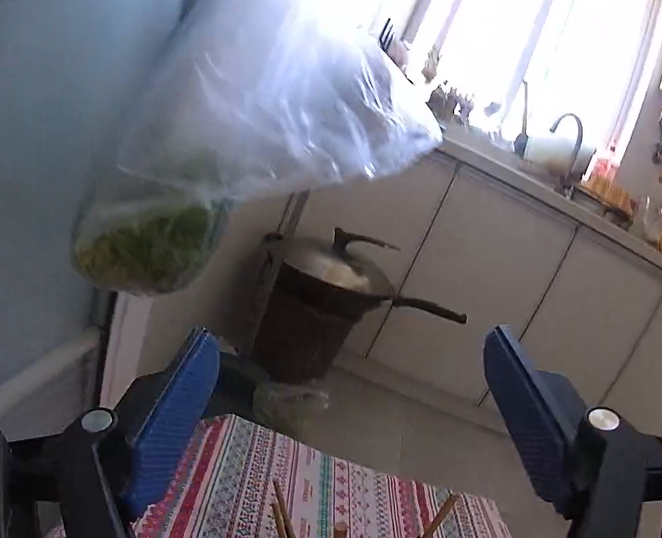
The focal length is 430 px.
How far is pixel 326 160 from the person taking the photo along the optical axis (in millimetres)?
265

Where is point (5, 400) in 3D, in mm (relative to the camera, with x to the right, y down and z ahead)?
(-238, 103, 238)

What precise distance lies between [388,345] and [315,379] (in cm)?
30.7

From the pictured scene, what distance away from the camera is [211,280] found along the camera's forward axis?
35.90 inches

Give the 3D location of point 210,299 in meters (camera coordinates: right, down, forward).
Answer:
(-0.279, 0.074, 0.971)

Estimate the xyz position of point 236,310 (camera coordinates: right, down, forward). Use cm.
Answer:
(-27.0, 12.0, 120.8)

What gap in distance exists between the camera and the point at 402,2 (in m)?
1.398

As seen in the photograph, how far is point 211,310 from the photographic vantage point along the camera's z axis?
1.005 meters

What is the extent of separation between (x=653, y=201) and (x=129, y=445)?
2013 mm

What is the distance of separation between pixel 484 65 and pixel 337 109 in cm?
173.2

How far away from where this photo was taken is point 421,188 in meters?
1.175

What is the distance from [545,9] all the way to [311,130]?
193.0 centimetres

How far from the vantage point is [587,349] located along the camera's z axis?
3.877ft

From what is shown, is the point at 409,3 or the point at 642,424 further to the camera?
the point at 409,3

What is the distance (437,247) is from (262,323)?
530 millimetres

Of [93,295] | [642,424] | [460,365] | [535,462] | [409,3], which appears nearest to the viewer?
[535,462]

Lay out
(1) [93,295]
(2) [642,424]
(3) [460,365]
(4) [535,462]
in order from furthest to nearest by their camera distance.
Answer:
(3) [460,365], (2) [642,424], (1) [93,295], (4) [535,462]

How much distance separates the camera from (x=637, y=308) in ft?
3.657

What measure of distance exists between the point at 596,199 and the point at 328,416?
1103 mm

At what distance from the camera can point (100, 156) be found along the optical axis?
26.7cm

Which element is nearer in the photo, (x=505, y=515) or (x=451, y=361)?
(x=505, y=515)

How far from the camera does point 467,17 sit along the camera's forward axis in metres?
1.626

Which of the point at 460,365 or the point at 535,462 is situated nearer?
the point at 535,462
